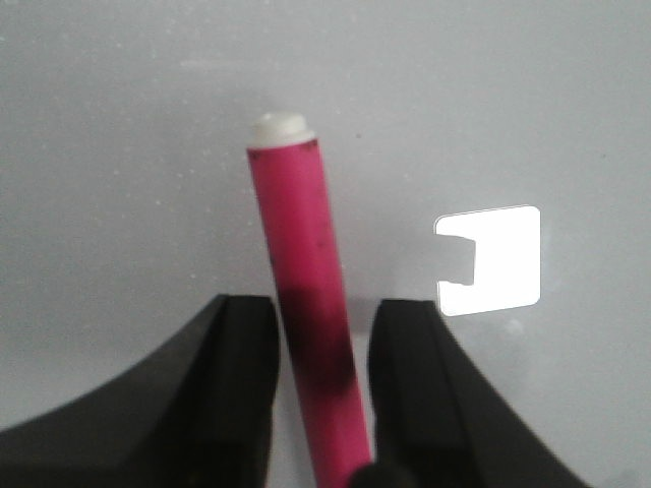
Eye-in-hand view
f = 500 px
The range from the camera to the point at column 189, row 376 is 8.1cm.
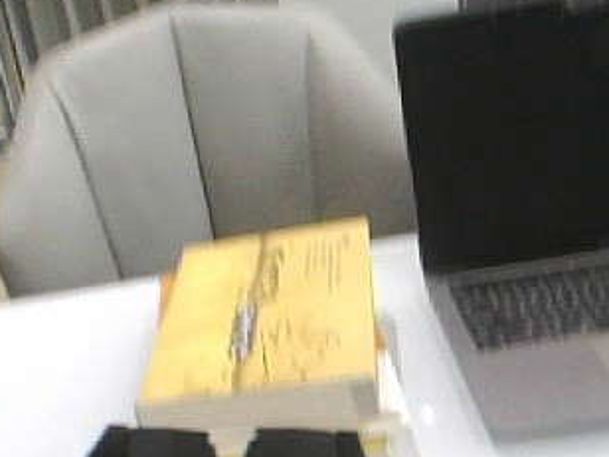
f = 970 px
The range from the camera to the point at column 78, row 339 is 78.0cm.
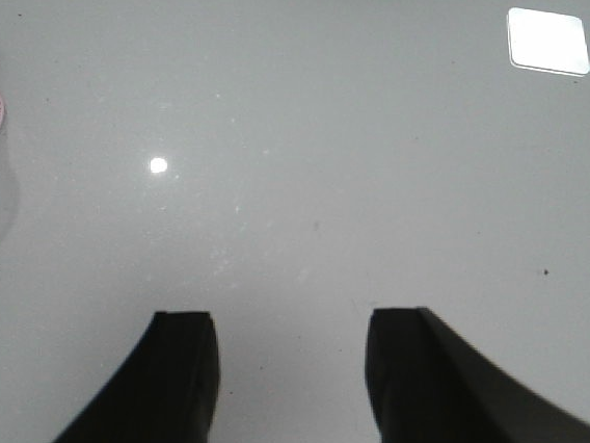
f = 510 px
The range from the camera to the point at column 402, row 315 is 10.8cm.
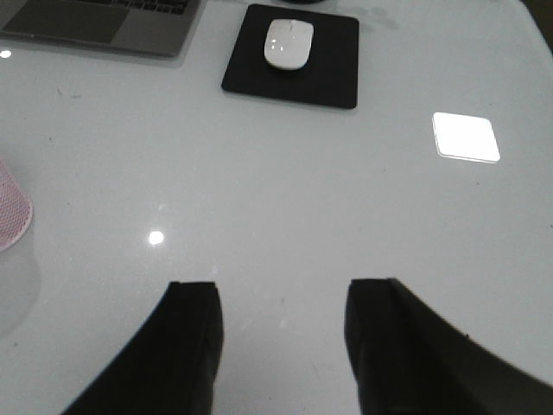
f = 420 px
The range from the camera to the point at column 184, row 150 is 44.5cm.
